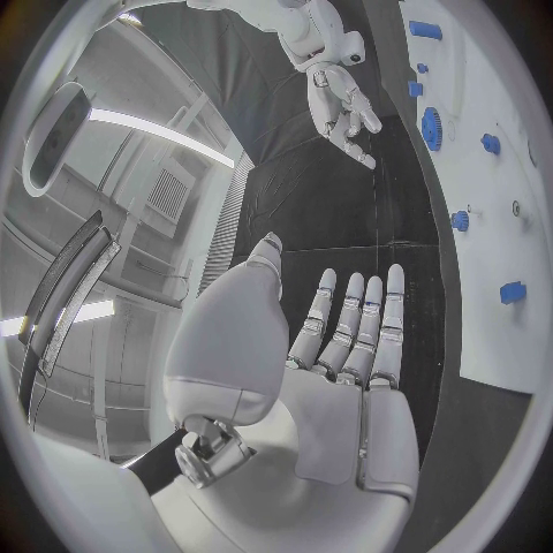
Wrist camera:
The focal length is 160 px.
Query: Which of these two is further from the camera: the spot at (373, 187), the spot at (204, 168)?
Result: spot at (204, 168)
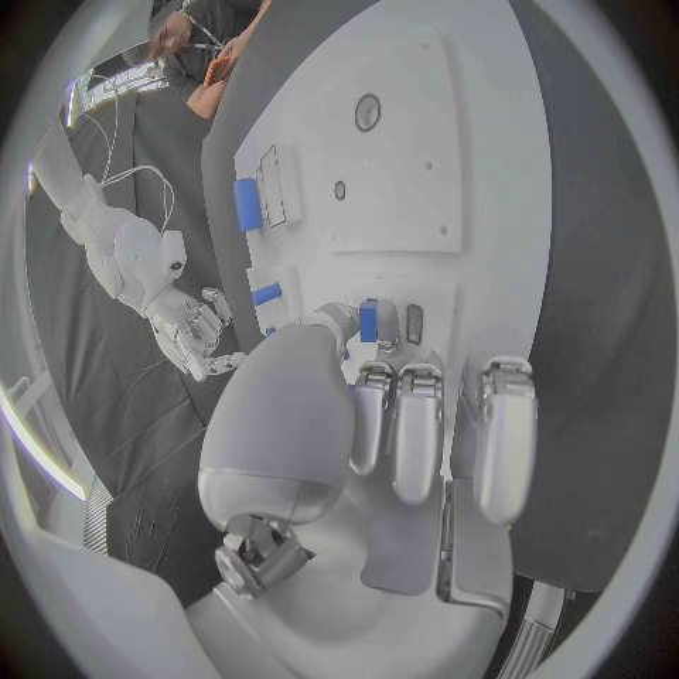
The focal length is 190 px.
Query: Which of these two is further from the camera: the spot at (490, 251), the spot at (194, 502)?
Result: spot at (194, 502)
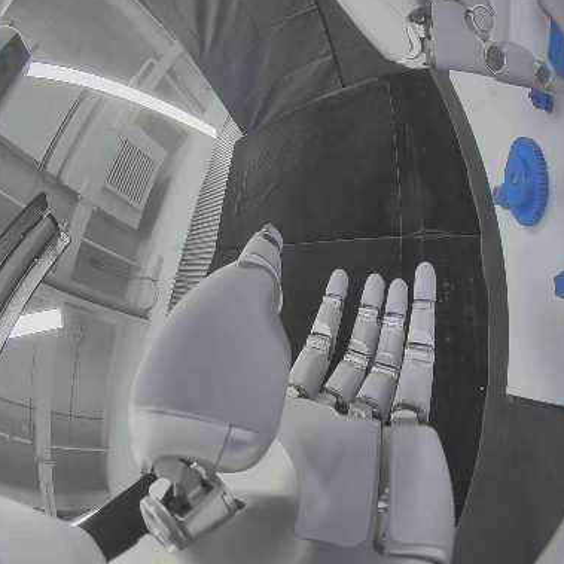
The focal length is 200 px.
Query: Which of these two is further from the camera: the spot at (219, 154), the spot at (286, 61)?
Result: spot at (219, 154)
